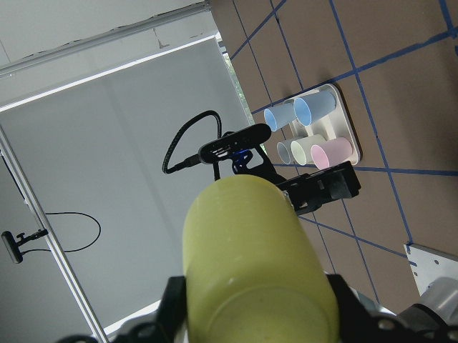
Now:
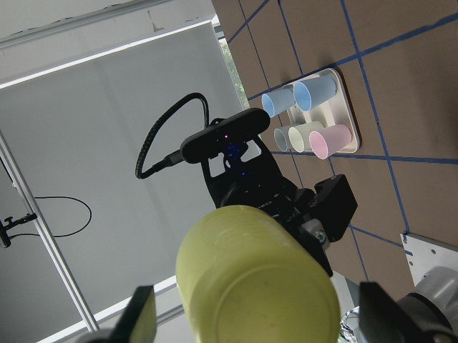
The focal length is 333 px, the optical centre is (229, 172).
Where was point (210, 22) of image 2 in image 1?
[214, 37]
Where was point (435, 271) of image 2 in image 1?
[439, 282]
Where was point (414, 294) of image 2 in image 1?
[418, 304]
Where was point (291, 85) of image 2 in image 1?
[292, 100]
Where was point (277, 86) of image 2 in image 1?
[279, 101]
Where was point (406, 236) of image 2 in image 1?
[409, 247]
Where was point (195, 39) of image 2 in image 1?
[200, 55]
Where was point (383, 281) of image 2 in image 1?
[389, 293]
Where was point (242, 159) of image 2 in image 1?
moved
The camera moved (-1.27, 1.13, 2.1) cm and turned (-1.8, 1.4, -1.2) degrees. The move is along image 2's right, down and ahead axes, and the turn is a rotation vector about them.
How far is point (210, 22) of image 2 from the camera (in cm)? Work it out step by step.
In image 1: (214, 37)
Lens distortion: small
Without the rotation = (214, 37) rotated by (1.8, -1.4, 1.2) degrees = (209, 24)
Parallax in y = 24 − 22 = 2 px, too small to triangulate
Estimated depth ≈ 201.0 cm
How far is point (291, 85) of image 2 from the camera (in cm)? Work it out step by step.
In image 1: (292, 100)
Lens distortion: small
Without the rotation = (292, 100) rotated by (1.8, -1.4, 1.2) degrees = (286, 91)
Parallax in y = 91 − 85 = 6 px, too small to triangulate
Estimated depth ≈ 100.7 cm
